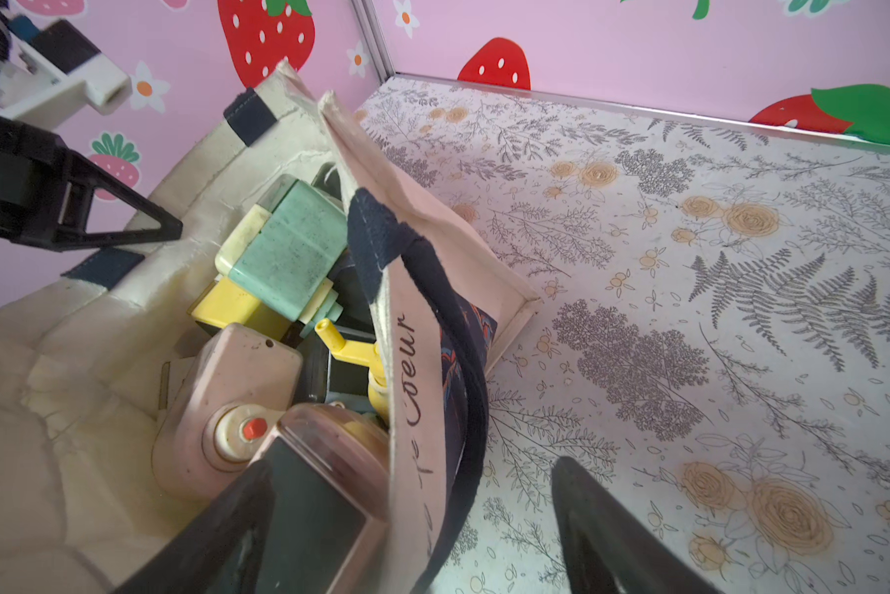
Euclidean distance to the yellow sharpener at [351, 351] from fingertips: 123 mm
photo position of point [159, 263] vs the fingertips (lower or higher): higher
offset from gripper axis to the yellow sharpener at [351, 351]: left 39 mm, down 38 mm
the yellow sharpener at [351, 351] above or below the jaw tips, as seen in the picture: above
